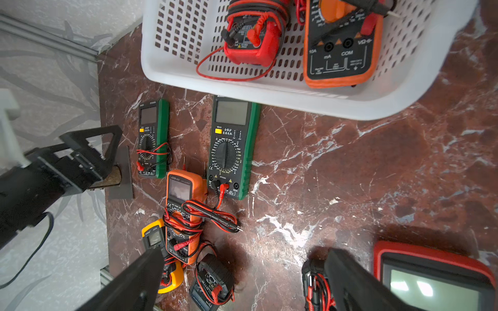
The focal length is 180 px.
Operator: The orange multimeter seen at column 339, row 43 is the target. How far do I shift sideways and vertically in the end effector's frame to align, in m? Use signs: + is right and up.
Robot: (0.11, 0.11)
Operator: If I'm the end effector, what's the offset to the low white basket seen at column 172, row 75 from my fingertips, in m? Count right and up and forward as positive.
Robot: (-0.10, 0.07, 0.20)
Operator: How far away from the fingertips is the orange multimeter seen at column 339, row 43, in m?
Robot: 0.22
